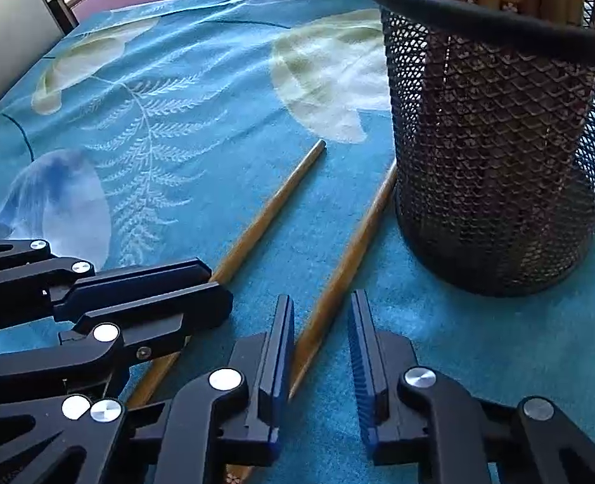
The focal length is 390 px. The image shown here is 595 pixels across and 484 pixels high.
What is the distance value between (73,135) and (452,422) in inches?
11.46

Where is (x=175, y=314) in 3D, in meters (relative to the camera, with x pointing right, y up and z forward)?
(-0.040, -0.025, 0.124)

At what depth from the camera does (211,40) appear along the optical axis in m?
0.262

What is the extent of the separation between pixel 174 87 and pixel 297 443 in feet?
0.741

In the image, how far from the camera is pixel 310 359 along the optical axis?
127mm

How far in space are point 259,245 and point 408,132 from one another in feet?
0.259

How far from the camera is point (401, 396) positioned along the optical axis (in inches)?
3.06

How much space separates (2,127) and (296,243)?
0.369 m

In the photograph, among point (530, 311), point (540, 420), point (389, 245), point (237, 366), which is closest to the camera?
point (540, 420)

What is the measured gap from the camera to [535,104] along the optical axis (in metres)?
0.061

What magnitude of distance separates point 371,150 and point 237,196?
2.50 inches

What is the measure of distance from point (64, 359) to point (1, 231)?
19.1 cm

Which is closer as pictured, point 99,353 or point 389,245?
point 99,353

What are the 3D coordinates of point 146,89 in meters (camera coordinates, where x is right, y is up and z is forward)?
(-0.110, 0.107, 0.249)

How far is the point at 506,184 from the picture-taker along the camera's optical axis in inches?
3.21

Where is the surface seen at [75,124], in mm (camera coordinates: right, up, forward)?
(-173, 87, 256)

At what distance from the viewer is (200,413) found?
0.236 ft

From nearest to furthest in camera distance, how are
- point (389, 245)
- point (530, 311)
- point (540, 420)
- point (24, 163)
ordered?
1. point (540, 420)
2. point (530, 311)
3. point (389, 245)
4. point (24, 163)

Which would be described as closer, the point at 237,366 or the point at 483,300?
the point at 237,366

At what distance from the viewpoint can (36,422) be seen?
2.59 inches

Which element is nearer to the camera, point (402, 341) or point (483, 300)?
point (402, 341)

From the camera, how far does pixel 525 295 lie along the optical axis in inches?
4.58

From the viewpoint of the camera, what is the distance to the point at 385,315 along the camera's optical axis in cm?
12.8
